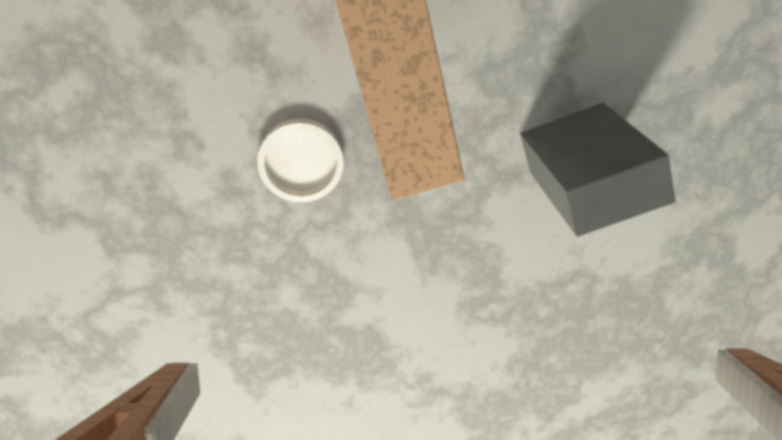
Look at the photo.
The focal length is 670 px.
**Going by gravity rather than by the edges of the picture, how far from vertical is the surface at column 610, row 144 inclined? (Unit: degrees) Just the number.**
0

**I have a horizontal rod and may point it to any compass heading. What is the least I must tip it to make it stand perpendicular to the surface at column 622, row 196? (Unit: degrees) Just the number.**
90

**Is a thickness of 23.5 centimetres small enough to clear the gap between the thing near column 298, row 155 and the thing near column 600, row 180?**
No

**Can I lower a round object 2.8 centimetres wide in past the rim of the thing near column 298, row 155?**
Yes

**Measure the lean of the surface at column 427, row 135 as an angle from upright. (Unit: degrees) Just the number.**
90

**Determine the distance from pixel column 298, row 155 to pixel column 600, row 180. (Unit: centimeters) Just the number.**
21.8

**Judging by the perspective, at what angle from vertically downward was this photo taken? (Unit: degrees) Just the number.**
28

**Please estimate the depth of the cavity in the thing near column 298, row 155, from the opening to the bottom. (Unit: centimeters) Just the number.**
0.9

